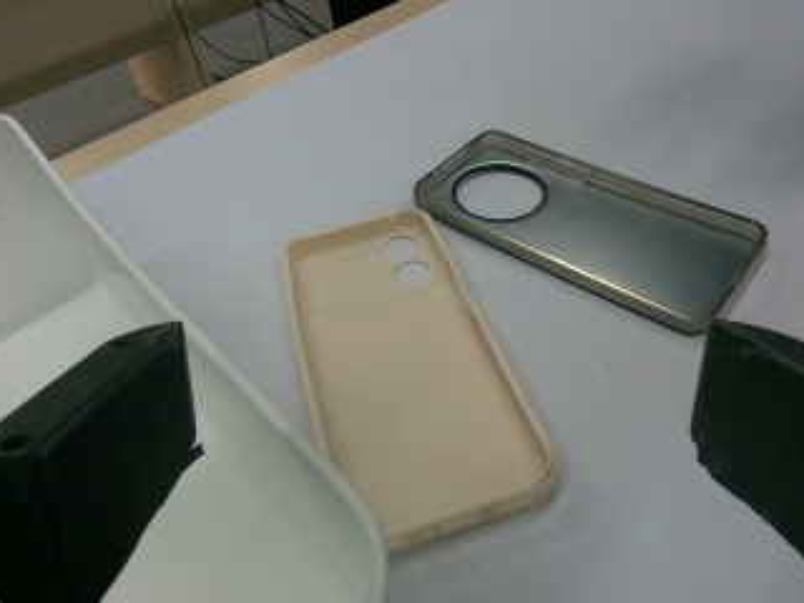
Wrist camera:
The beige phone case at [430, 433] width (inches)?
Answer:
3.4 inches
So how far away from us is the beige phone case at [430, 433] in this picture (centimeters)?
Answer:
21.3 centimeters
